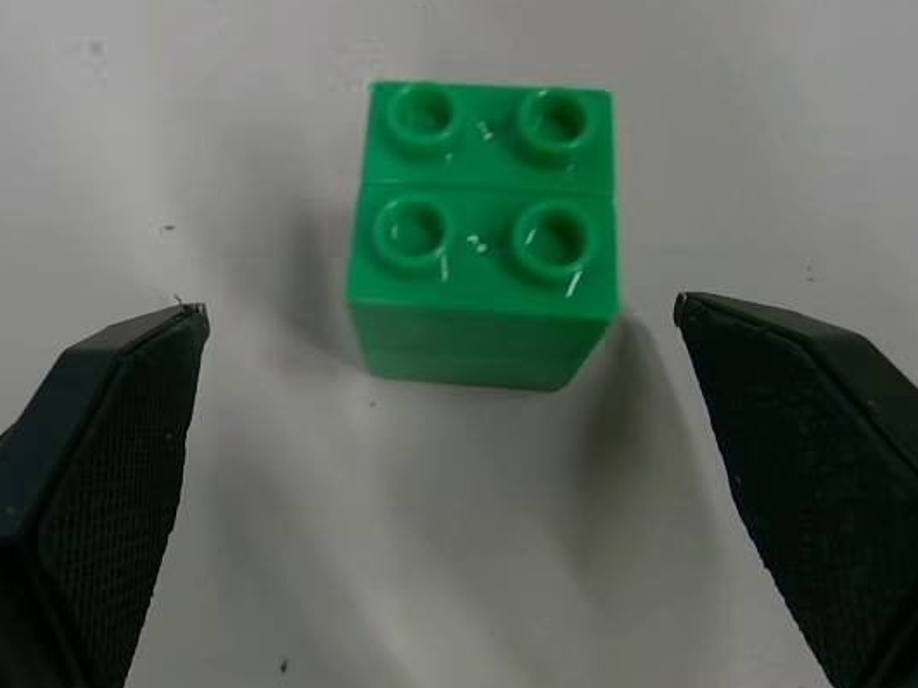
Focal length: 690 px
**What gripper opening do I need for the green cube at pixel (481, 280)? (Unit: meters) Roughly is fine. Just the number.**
0.03

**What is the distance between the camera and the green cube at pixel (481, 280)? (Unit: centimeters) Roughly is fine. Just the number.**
8

